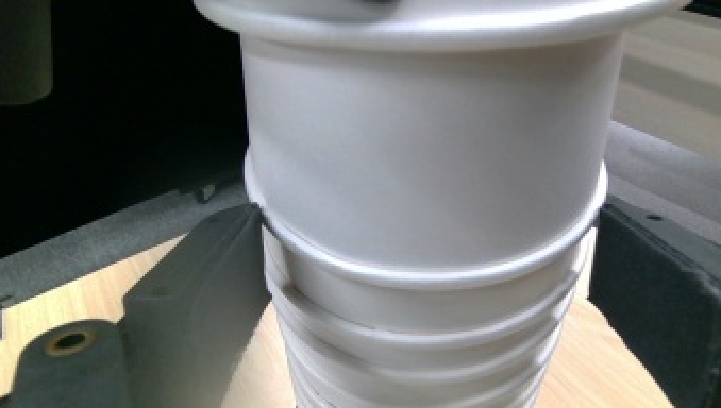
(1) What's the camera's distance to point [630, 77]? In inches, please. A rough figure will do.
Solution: 52 in.
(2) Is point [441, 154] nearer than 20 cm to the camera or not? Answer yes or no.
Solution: Yes.
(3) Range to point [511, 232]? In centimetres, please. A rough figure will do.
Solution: 7 cm.
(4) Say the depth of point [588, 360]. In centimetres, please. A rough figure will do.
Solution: 35 cm.
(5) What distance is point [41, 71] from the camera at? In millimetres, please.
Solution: 143 mm.
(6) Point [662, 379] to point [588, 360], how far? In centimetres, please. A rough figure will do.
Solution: 32 cm.
